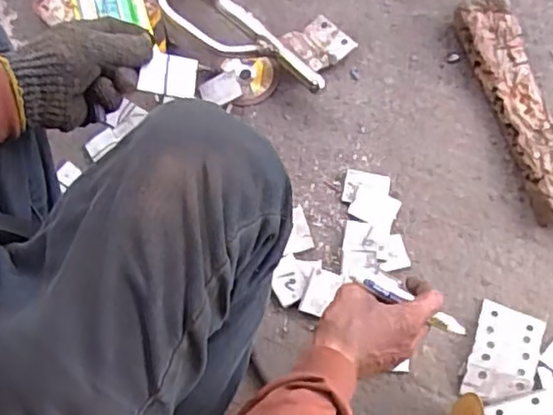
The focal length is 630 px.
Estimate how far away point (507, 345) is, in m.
0.677
